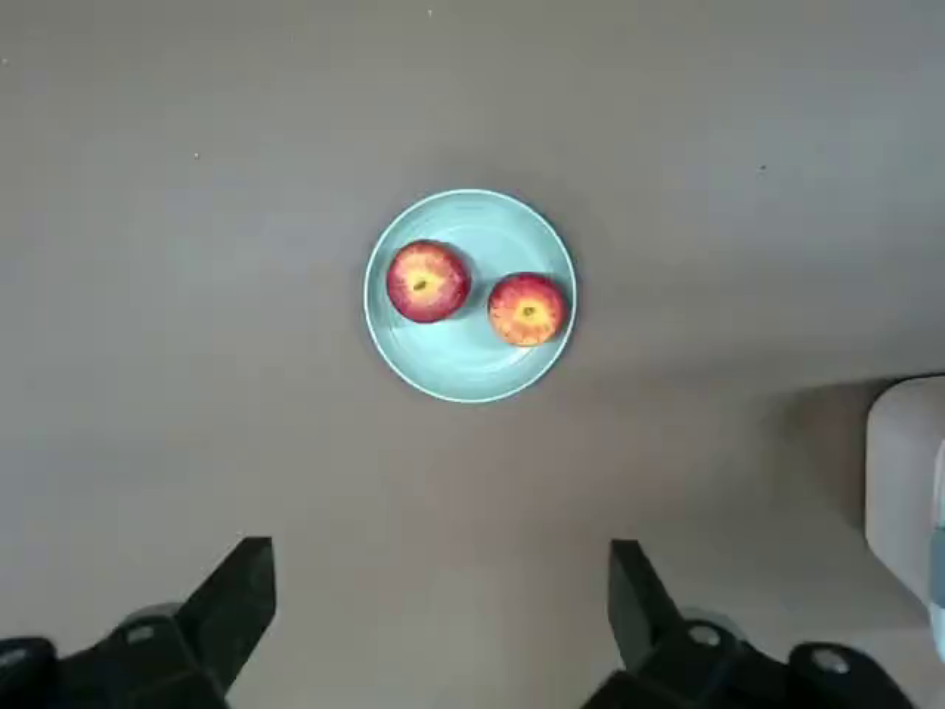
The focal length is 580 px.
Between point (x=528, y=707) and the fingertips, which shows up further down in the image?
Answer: point (x=528, y=707)
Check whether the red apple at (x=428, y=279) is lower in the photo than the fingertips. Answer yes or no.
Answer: no
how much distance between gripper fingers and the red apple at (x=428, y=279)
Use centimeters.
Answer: 35.8 cm
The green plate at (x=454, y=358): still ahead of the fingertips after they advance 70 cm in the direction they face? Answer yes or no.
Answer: no
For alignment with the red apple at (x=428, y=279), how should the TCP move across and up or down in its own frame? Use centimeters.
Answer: 3.7 cm left, 7.8 cm up
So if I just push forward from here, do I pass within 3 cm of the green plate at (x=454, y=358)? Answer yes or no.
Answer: yes
